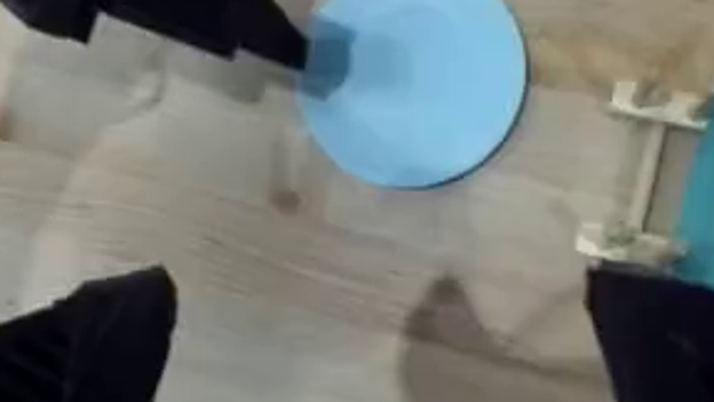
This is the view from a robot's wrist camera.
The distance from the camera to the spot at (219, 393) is 18.2 inches.
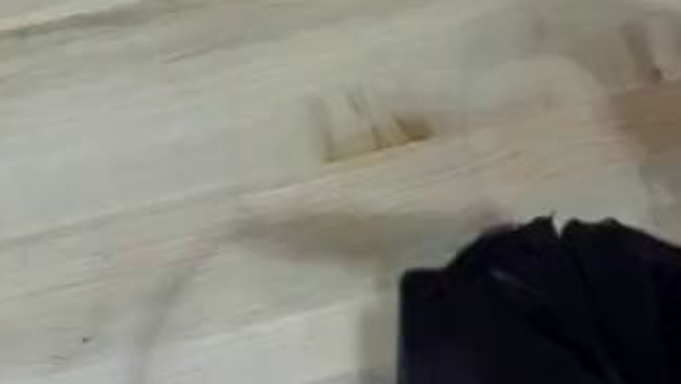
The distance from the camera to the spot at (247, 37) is 20.8 inches.
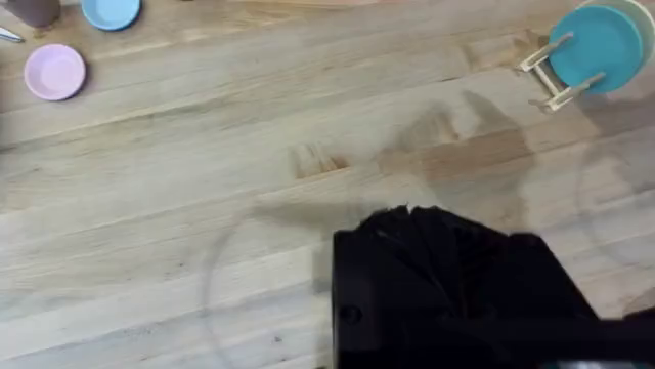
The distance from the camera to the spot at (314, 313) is 19.5 inches.
